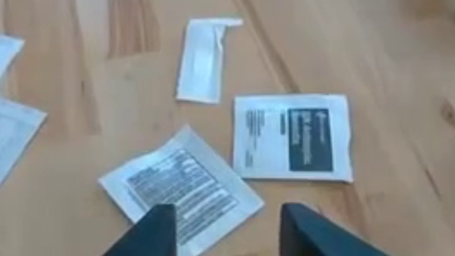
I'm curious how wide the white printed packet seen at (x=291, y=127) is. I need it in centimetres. 5.6 centimetres, roughly.
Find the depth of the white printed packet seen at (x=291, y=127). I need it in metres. Roughly 0.278 metres from the viewpoint.
